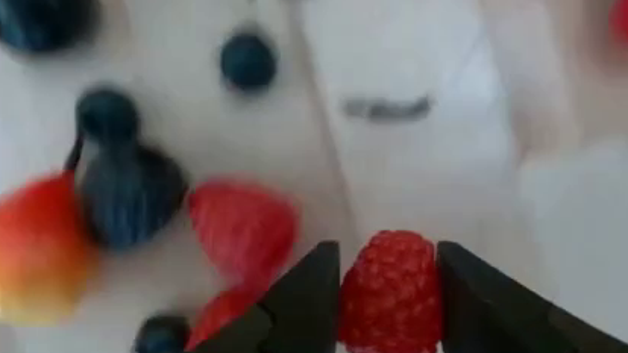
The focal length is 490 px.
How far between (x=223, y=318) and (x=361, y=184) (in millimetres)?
46

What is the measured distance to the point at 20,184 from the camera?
133 mm

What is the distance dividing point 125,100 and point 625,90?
0.125m

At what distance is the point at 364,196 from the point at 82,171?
0.237 ft

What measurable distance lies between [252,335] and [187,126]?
7.6 centimetres

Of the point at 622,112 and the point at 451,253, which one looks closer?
the point at 451,253

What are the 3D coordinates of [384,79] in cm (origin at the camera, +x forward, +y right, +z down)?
(12.6, 1.8, -2.5)

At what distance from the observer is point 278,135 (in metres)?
0.127

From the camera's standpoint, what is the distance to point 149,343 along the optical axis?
0.119m

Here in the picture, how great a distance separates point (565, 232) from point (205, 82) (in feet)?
0.328

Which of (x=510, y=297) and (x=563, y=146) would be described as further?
(x=563, y=146)

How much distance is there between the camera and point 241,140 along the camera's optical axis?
0.128 metres

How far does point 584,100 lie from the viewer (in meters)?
0.123

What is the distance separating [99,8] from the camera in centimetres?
13.0

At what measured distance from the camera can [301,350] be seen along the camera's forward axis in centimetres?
6.2

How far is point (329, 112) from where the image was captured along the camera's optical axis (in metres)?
0.127

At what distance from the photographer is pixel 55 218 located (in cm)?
11.3

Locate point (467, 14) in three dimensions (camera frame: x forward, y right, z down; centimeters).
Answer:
(12.4, 3.9, -4.1)

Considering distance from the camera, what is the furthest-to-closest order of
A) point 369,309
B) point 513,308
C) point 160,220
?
point 160,220
point 369,309
point 513,308

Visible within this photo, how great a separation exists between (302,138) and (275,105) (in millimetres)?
11

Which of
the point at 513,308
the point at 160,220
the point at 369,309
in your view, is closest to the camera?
the point at 513,308

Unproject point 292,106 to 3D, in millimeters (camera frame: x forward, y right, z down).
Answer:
(127, -5, -18)

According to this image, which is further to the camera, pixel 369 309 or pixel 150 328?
pixel 150 328
